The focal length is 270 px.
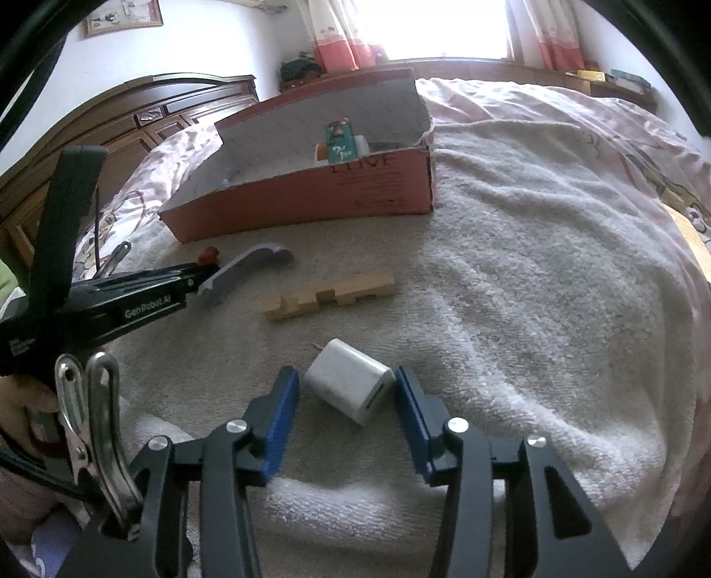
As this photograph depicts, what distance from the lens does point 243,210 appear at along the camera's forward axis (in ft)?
0.69

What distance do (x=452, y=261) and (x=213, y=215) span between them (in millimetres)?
208

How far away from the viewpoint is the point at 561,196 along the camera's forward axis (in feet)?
0.48

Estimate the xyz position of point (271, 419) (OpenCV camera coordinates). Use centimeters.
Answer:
(-2.3, 3.7, 7.9)

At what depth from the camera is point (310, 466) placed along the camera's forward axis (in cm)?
10.4

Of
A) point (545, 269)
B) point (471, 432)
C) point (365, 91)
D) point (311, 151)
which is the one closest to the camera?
point (471, 432)

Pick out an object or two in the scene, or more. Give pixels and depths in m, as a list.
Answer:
- box [311,196]: 0.189 m
- red bottle [208,255]: 0.205 m
- wooden block [329,296]: 0.153 m
- towel [533,267]: 0.132 m
- white charger cube [351,387]: 0.101 m

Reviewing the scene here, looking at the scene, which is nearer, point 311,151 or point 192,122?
point 311,151

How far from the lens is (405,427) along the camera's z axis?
0.09 m

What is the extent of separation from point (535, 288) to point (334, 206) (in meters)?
0.15

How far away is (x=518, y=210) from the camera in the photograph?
16.1cm

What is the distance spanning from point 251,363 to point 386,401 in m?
0.08

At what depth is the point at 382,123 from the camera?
0.27 metres

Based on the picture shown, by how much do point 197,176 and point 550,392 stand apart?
0.40 metres

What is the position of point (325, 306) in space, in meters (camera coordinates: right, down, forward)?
(-0.011, 0.001, 0.156)

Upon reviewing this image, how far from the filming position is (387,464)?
9.8 centimetres

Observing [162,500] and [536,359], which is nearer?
[162,500]

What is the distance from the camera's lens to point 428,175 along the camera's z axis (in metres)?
0.16
